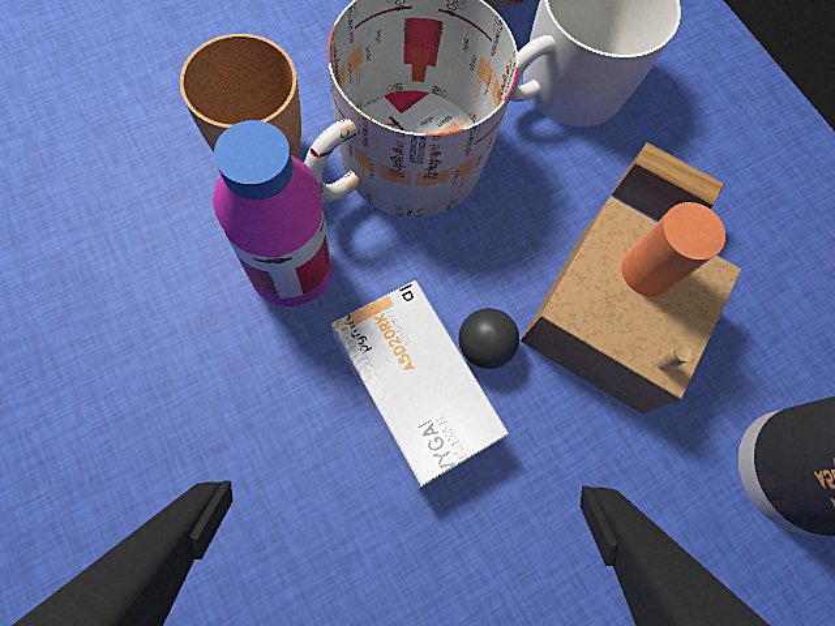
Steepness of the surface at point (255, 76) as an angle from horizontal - 86°
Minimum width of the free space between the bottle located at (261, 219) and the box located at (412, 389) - 2.6 cm
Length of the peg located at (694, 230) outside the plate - 4.9 cm
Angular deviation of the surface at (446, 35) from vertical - 1°
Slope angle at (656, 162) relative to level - 0°
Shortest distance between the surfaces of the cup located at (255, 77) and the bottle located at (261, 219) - 2.3 cm
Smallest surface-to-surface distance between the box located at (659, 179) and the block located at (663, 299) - 3.5 cm
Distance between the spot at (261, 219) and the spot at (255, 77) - 13.4 cm
